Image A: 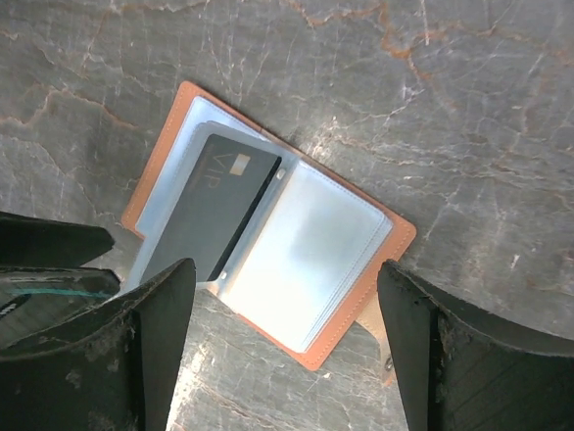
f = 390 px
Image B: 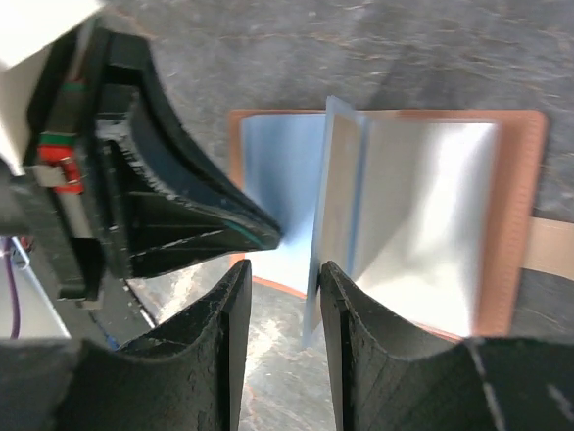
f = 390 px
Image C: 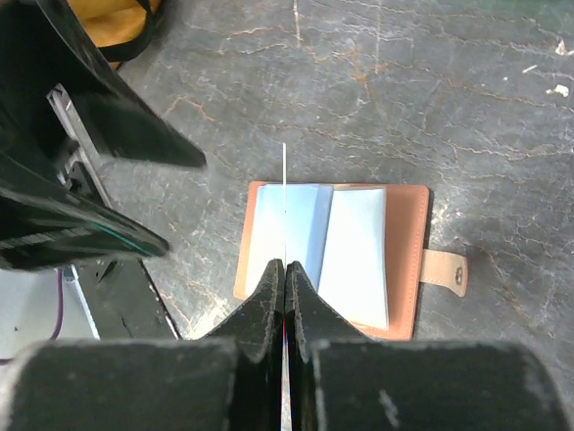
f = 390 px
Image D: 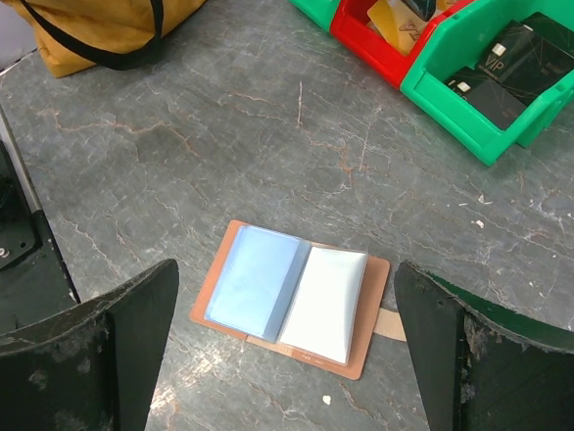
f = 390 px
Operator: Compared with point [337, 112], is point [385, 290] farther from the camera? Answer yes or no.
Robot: No
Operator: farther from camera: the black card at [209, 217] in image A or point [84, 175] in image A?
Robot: Point [84, 175] in image A
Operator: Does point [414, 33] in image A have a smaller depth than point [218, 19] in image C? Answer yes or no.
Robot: Yes
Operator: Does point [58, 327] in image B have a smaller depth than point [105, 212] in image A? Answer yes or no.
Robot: No
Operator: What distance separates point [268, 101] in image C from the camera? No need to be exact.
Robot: 36 centimeters
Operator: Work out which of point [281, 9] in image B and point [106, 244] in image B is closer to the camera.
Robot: Point [106, 244] in image B
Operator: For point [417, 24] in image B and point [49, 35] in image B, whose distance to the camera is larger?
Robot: Point [417, 24] in image B
